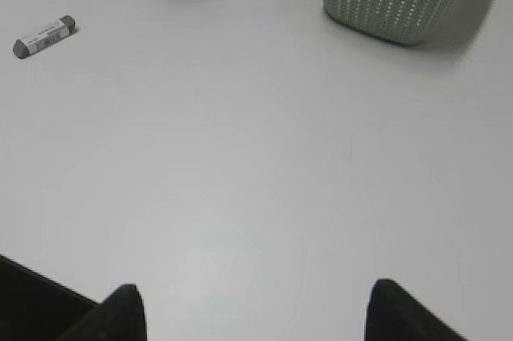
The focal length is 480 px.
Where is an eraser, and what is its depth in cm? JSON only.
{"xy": [44, 36], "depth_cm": 46.8}
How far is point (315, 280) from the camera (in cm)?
36.2
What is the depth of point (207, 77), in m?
0.47
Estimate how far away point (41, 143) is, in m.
0.42
